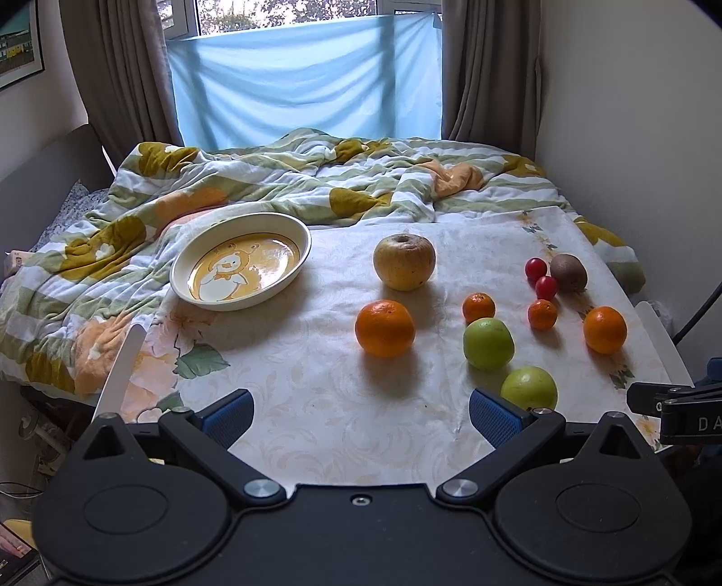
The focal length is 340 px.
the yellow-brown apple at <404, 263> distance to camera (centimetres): 35.2
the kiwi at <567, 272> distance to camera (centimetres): 36.0
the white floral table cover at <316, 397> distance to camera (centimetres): 30.1
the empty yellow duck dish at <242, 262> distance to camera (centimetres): 43.7
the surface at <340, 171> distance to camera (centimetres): 106.9
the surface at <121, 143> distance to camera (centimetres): 112.8
